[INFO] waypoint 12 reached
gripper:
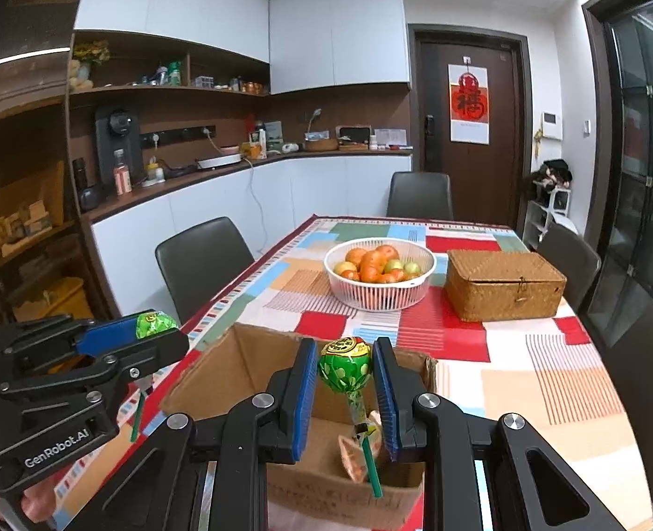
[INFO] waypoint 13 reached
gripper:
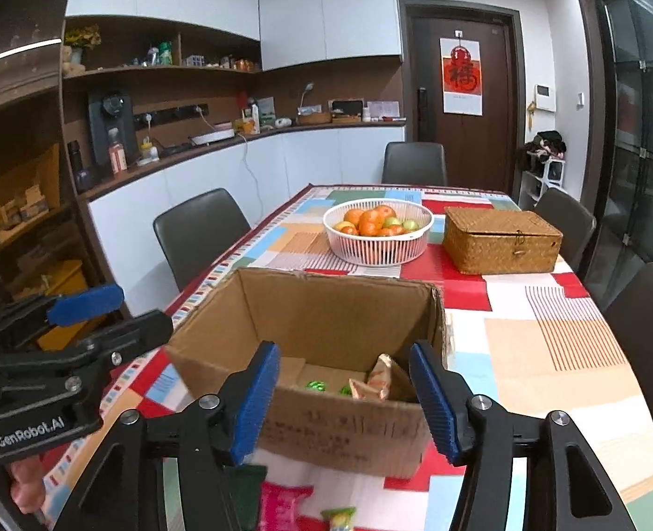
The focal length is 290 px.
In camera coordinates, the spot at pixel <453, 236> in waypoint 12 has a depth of 96.1 centimeters.
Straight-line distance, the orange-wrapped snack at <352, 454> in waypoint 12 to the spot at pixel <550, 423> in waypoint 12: 29.5 centimeters.
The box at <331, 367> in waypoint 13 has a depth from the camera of 37.1 centimeters.
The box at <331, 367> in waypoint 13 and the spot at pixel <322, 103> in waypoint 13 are 221.3 centimeters apart.
